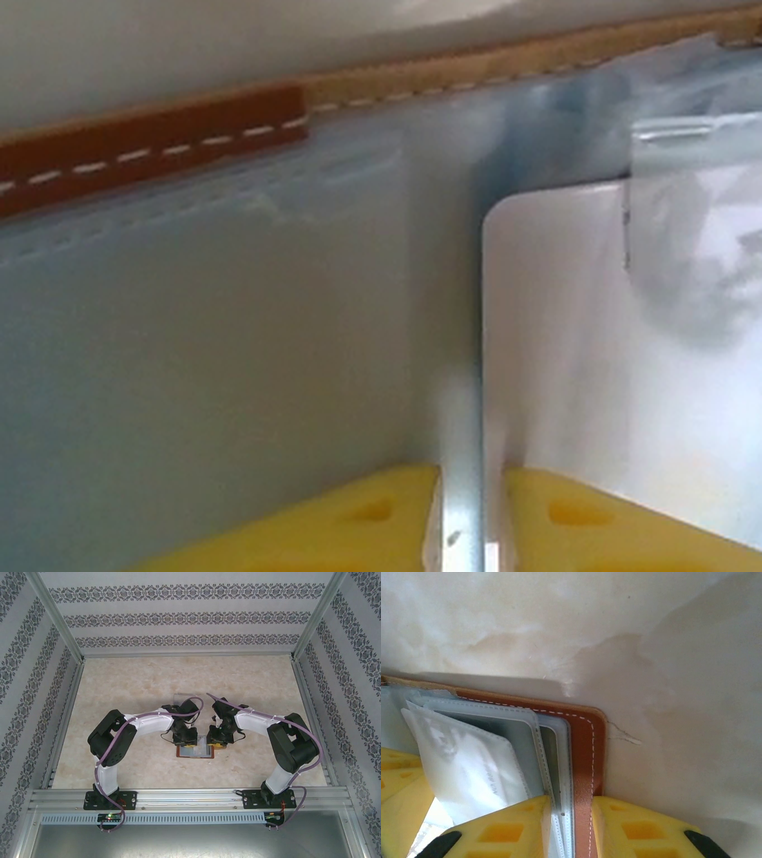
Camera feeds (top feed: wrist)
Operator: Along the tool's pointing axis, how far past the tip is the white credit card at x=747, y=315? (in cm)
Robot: 0.6cm.
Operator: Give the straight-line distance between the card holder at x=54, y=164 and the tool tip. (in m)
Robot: 0.056m.
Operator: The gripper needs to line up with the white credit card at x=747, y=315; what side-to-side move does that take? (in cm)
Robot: 2.8cm to the right.
